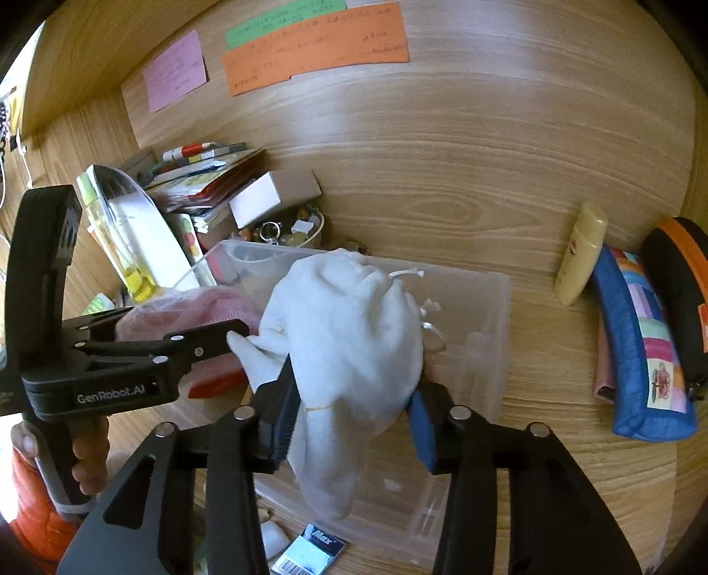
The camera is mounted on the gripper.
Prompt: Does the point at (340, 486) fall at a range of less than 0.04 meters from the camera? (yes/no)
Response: No

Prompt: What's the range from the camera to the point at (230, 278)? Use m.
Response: Approx. 0.267 meters

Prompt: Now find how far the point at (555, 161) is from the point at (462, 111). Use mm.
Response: Approx. 96 millimeters

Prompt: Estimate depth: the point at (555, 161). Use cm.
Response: Approx. 17.2 centimeters

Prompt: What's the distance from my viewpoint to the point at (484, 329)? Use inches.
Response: Approx. 7.2 inches

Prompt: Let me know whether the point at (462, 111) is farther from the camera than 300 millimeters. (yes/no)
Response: No

